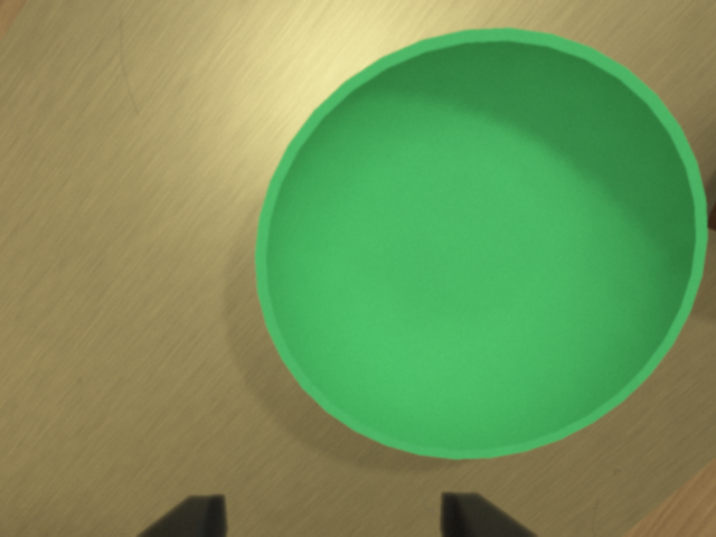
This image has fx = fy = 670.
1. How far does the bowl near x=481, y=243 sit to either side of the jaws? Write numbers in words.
right: five centimetres
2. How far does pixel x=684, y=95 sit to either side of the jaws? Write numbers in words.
right: ten centimetres
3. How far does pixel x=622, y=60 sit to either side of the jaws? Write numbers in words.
right: eight centimetres
